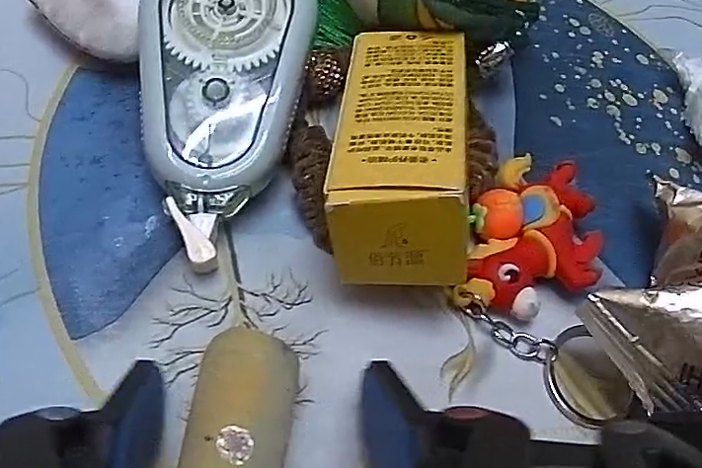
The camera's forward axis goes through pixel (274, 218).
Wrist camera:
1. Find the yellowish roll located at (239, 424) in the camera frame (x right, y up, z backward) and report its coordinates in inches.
(-0.2, -1.8, -5.9)
